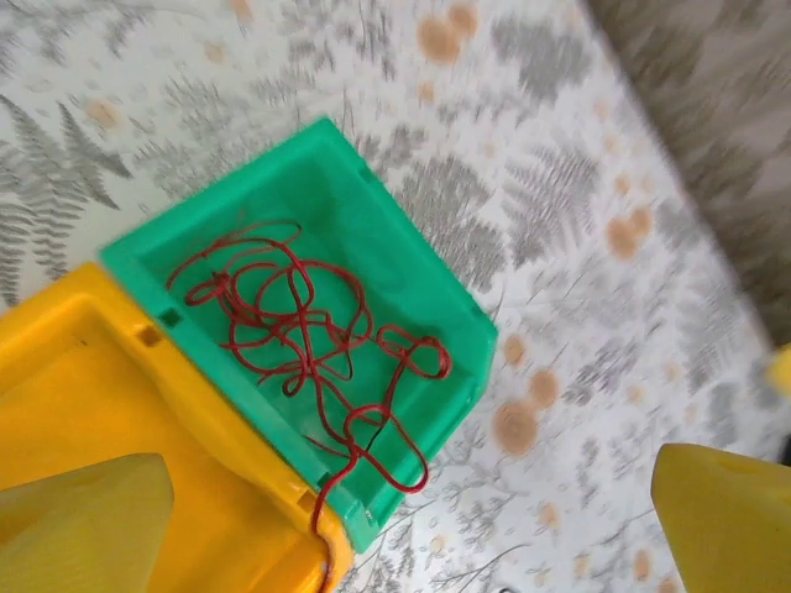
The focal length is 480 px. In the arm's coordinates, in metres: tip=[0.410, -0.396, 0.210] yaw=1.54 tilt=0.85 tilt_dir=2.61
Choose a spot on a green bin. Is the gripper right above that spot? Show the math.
Green bin: at (414, 277)
Going straight down, the gripper lands at: (272, 452)
Error right in the picture ≈ 0.070 m
Error up in the picture ≈ 0.084 m
Picture right, in the arm's axes = (cos(yaw), sin(yaw)) = (cos(1.54), sin(1.54)) = (0.031, 1.000)
Picture up, in the arm's axes = (-sin(yaw), cos(yaw)) = (-1.000, 0.031)
Move = error right × picture right + error up × picture up = 0.070 × (0.031, 1.000) + 0.084 × (-1.000, 0.031) = (-0.082, 0.073) m
New position = tip + move = (0.410, -0.396) + (-0.082, 0.073) = (0.328, -0.323) m
Length of the move = √((-0.082)² + 0.073²) = 0.110 m
Lined up (within 0.02 m)? 0.110 ≥ 0.02, so no
